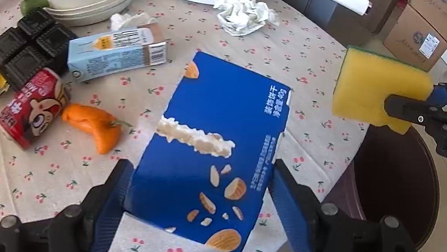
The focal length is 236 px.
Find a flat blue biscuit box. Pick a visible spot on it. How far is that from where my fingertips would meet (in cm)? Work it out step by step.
Where the fingertips would meet: pixel (199, 165), depth ~ 13.1 cm
Flat blue biscuit box: pixel (210, 146), depth ~ 10.6 cm
Ahead = object depth - fingertip depth = 10.6 - 13.1 = -2.5 cm
Right of the fingertips ~ 0.5 cm
Down from the fingertips ~ -1.5 cm
Distance = sqrt(ahead**2 + right**2 + down**2) = sqrt((-2.5)**2 + 0.5**2 + (-1.5)**2) = 3.0 cm
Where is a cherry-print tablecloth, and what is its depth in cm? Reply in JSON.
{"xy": [19, 188], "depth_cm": 18.3}
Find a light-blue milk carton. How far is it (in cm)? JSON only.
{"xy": [119, 52], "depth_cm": 25.3}
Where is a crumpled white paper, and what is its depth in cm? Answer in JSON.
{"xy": [243, 14], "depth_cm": 32.0}
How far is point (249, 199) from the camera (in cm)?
9.7
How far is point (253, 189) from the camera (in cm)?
9.9
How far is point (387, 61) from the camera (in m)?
0.14
